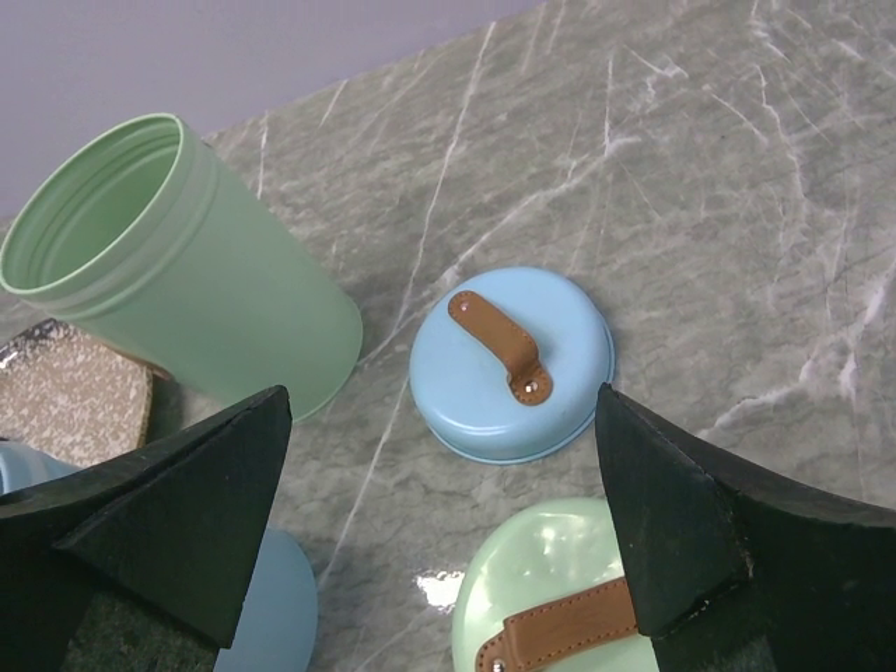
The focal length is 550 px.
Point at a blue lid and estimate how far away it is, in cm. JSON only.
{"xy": [465, 399], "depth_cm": 27.6}
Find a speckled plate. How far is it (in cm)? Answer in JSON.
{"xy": [76, 399], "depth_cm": 42.2}
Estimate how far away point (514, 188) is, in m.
0.370
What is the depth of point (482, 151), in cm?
40.1
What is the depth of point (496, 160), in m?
0.391
